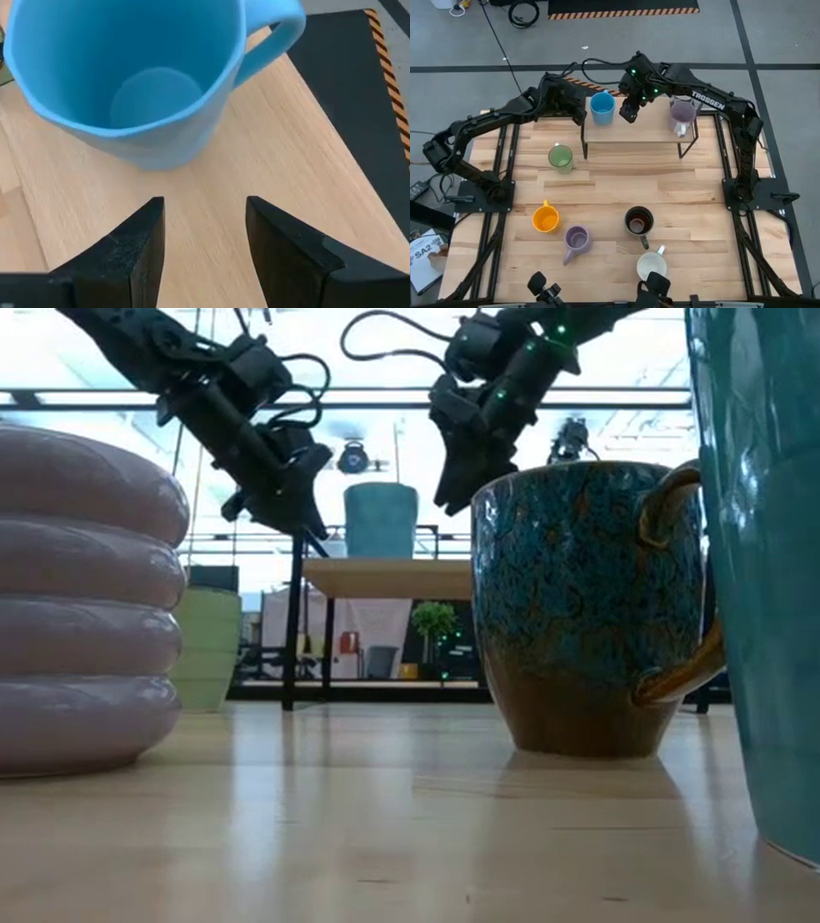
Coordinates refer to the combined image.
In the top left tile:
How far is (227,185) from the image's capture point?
0.628 feet

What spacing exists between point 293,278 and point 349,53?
145.5 cm

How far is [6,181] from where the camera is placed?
339 millimetres

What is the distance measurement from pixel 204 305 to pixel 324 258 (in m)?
0.129

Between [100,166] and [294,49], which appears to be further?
[294,49]

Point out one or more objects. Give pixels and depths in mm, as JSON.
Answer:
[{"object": "blue mug", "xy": [124, 77], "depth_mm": 204}]

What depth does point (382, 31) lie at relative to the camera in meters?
1.364

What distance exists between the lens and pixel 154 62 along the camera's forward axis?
20.5 centimetres

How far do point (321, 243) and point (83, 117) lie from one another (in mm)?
134

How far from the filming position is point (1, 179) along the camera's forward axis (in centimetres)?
34.0

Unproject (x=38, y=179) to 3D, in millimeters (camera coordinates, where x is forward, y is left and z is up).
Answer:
(193, 109, -16)

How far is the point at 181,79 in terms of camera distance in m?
0.208

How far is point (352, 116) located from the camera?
1255mm

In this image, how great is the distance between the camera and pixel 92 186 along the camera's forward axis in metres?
0.191

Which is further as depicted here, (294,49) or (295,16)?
(294,49)

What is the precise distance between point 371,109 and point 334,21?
42.4 cm

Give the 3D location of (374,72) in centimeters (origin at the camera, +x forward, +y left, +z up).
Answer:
(130.6, -68.6, 33.0)
